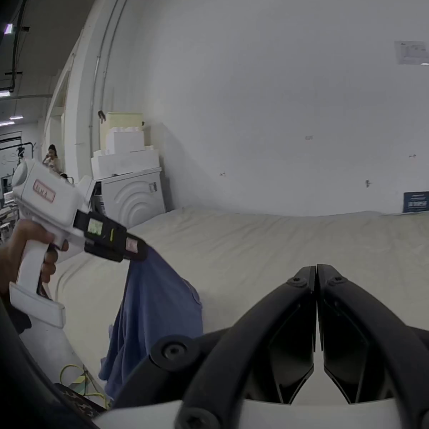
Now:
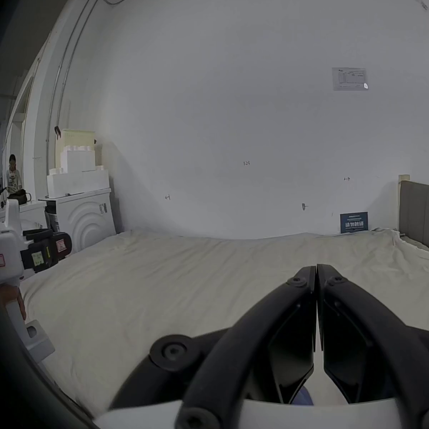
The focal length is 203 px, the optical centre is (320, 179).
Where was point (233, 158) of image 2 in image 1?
[298, 136]
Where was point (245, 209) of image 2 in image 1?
[310, 187]
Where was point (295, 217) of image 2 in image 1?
[360, 195]
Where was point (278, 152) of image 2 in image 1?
[344, 129]
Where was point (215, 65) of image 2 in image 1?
[272, 45]
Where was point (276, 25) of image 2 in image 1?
[330, 3]
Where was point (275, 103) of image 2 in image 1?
[338, 80]
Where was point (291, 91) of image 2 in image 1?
[354, 68]
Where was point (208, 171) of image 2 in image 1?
[272, 149]
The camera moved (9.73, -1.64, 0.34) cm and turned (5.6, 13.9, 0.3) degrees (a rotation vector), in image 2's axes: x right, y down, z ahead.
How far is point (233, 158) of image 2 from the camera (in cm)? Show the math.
In image 1: (298, 136)
Lens distortion: too large to triangulate
Depth ≈ 111.5 cm
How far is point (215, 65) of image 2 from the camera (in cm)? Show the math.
In image 1: (272, 45)
Lens distortion: too large to triangulate
Depth ≈ 106.8 cm
